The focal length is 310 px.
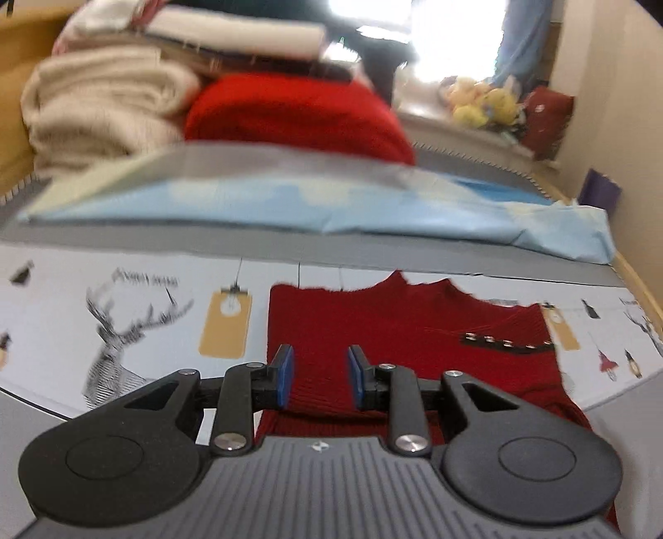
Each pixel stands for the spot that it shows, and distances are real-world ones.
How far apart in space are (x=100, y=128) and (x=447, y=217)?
0.88 m

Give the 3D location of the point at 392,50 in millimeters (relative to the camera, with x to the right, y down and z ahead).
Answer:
(191, -634, 677)

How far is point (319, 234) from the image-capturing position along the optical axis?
59.8cm

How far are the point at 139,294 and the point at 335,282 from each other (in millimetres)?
315

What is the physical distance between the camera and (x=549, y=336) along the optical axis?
1.305ft

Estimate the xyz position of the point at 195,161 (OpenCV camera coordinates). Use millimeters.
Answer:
(-283, -257, 605)

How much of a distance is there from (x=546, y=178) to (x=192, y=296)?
1612mm

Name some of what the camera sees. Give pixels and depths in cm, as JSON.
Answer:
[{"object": "black studded strip", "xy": [505, 343], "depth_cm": 40.3}, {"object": "white printed sheet", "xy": [136, 327], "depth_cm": 37.4}, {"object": "folded light blue cover", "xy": [331, 207], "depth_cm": 65.1}, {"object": "small red knit garment", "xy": [398, 331], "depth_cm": 41.1}]

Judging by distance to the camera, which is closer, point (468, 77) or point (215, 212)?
point (215, 212)

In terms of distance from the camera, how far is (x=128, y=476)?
0.04 meters

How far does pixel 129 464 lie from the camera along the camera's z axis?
46 mm

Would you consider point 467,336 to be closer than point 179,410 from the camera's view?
No

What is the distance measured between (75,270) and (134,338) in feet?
0.73

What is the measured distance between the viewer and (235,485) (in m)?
0.05

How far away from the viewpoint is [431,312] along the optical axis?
46.1 cm

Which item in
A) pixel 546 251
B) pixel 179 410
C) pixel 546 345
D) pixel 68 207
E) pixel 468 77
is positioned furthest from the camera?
pixel 468 77

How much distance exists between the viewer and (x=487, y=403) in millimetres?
78

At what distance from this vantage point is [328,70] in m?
0.66
